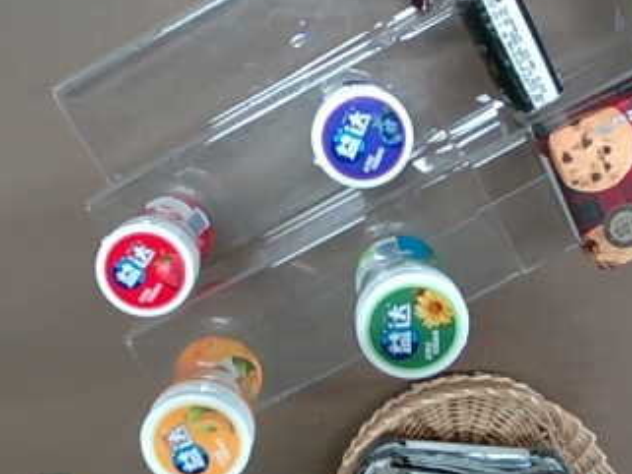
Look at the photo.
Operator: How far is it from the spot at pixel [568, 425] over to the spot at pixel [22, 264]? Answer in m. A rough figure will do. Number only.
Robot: 0.43
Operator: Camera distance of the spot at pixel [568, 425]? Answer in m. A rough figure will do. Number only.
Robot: 0.59
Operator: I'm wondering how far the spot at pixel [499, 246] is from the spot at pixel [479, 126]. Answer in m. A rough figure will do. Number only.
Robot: 0.10
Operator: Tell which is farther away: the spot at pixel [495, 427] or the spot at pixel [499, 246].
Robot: spot at pixel [495, 427]
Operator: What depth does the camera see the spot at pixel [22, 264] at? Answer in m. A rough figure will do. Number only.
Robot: 0.61
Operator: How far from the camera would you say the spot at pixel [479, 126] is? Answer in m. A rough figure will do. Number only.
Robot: 0.56
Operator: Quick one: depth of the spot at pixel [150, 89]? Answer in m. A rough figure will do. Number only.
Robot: 0.57
